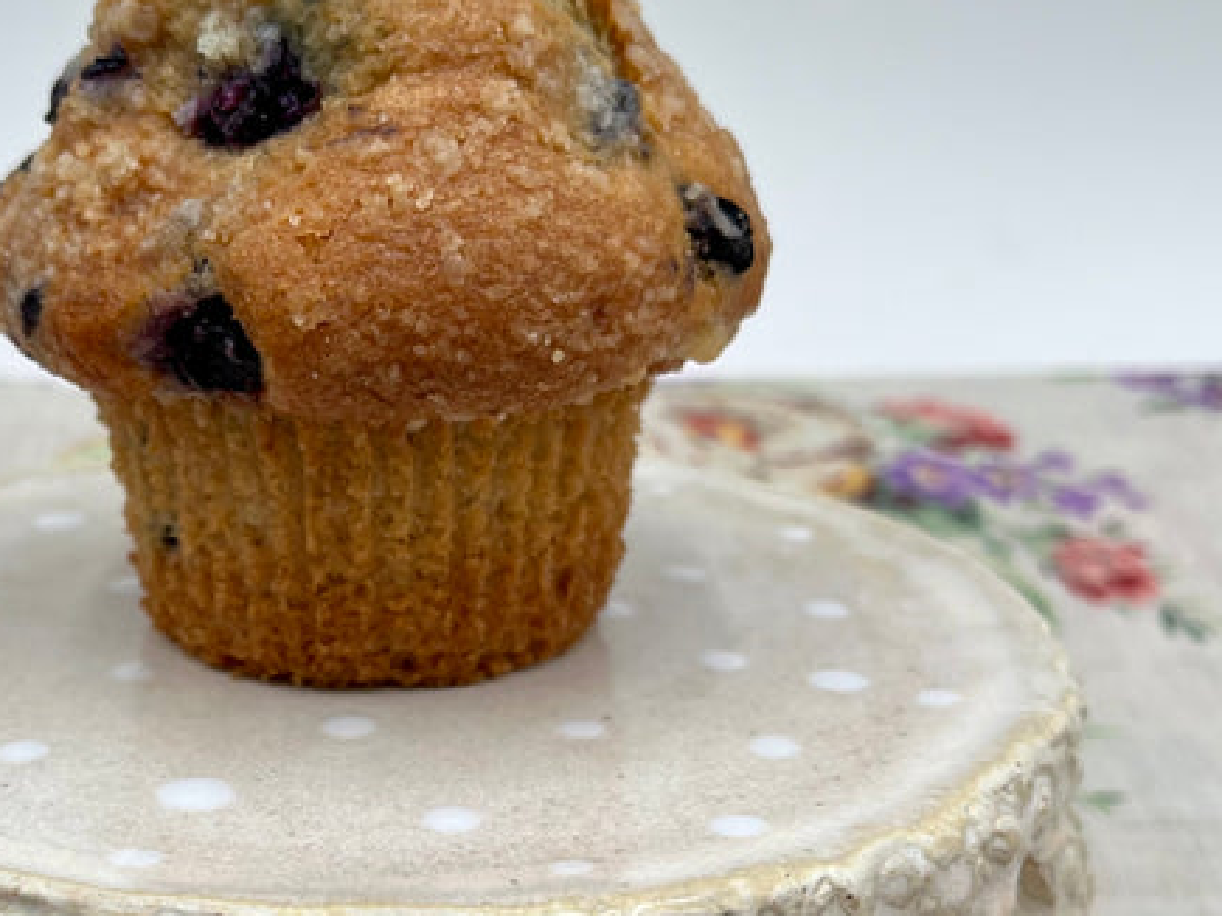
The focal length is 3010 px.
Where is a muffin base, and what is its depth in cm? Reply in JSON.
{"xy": [372, 535], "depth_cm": 34.1}
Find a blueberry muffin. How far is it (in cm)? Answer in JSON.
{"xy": [372, 268], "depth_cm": 31.1}
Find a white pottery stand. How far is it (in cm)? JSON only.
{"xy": [383, 911], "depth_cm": 29.6}
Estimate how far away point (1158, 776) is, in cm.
44.3
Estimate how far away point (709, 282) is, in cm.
33.2
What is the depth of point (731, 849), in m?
0.31
